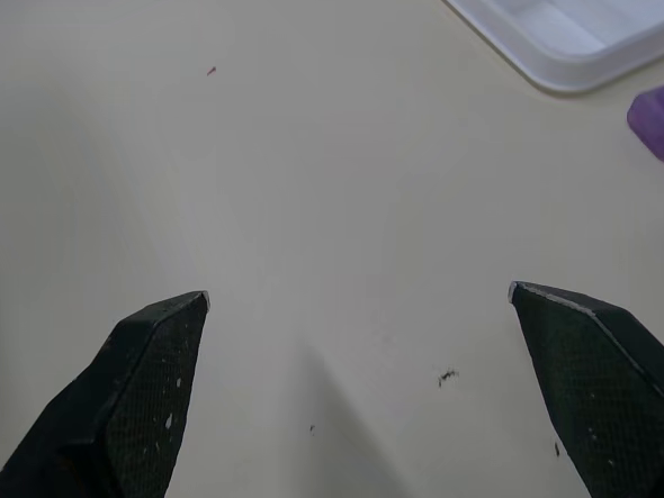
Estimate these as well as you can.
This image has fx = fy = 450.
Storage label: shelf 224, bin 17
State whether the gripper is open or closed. The gripper is open.
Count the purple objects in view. One.
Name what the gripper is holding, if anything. The gripper isn't holding anything.
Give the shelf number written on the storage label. The shelf number is 224.
Depth difference? the spot located at 577,32 vs. point 169,307. Use centimeters. 12.6 cm
How long would a straight line from point 378,449 to the spot located at 577,32 be, in centimeters? 20.7 cm
